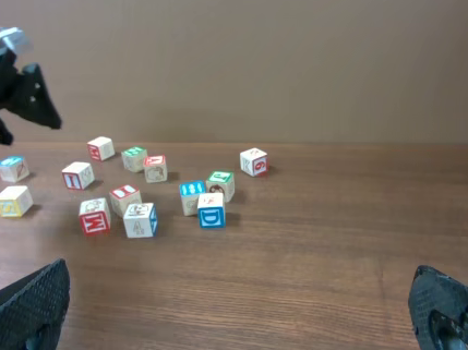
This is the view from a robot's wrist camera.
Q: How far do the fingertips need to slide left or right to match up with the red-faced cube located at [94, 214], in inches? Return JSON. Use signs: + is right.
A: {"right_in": -6.7}
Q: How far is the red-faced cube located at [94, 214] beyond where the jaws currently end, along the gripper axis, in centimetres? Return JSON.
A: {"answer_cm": 27.1}
